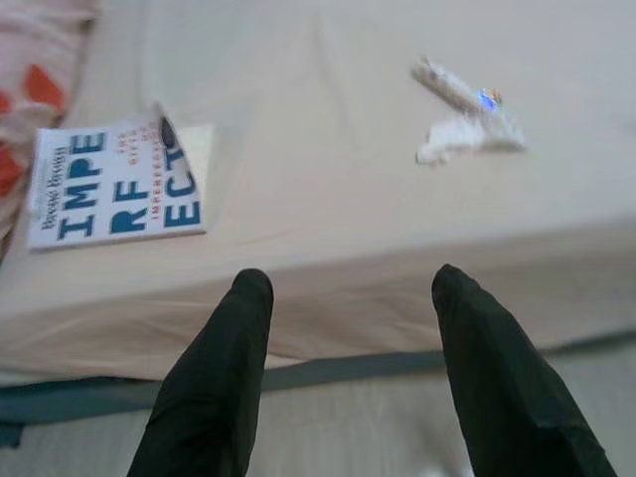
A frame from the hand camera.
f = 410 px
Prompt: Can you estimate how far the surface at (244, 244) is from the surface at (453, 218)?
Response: 20.4 centimetres

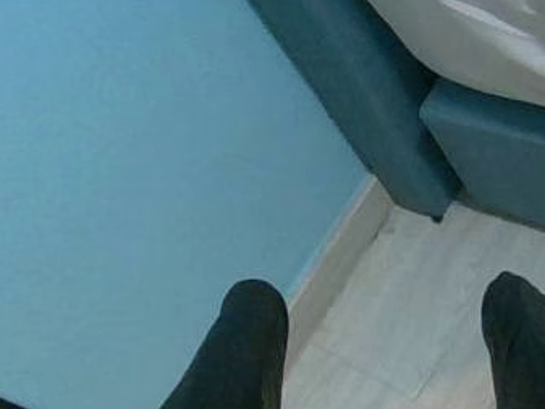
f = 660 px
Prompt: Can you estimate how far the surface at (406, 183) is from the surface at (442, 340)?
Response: 19.1 centimetres

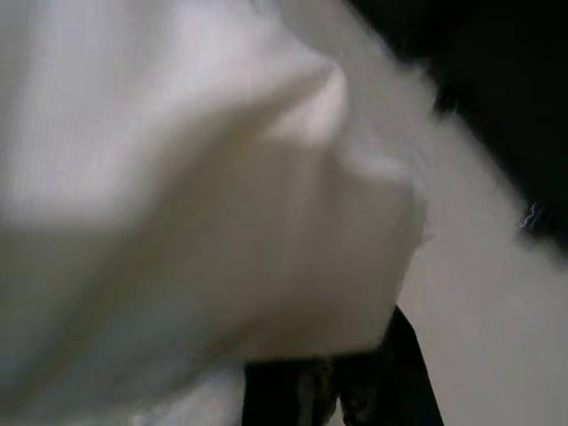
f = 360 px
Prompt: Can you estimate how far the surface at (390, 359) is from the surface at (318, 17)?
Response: 95.0 centimetres

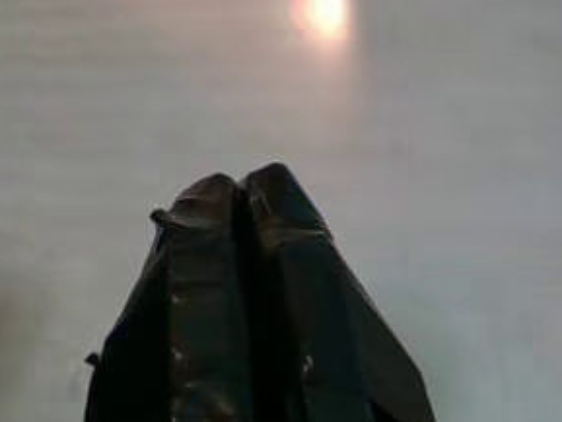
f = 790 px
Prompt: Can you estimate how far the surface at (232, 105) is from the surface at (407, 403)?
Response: 81.6 centimetres

